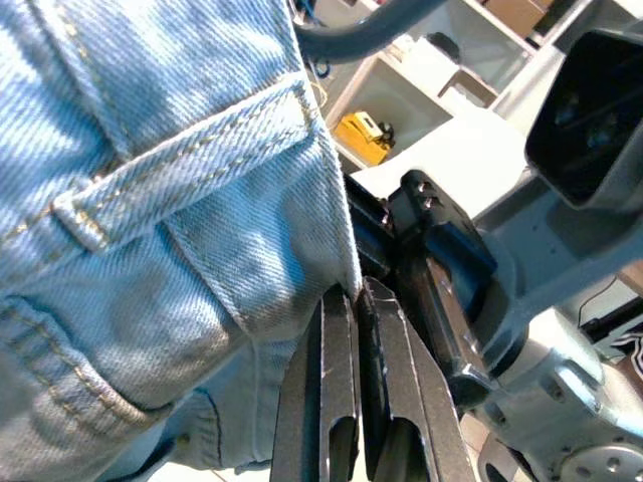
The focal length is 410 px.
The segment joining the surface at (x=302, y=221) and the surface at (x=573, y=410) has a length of 16 centimeters.
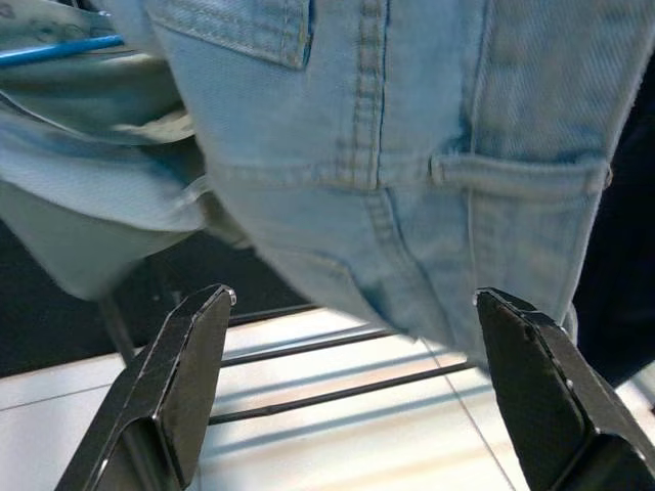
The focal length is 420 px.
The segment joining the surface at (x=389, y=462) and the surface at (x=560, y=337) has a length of 81 centimeters.
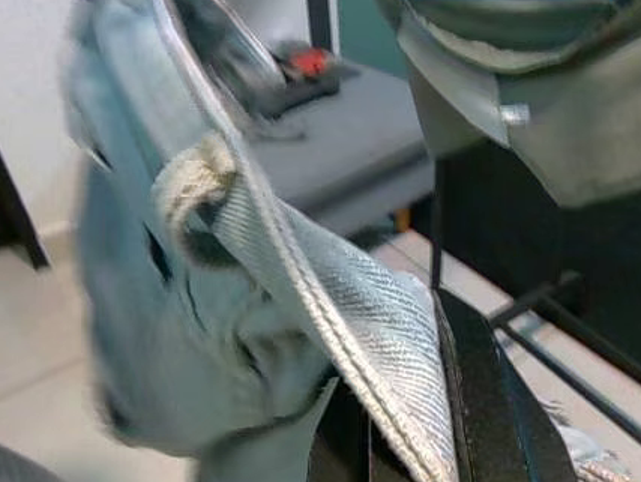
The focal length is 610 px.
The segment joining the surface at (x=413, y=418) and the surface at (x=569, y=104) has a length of 57 centimeters.
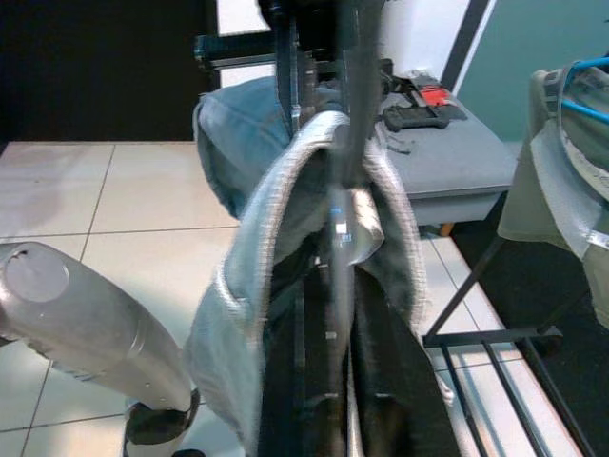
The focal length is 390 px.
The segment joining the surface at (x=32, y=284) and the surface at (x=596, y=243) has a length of 58 centimeters.
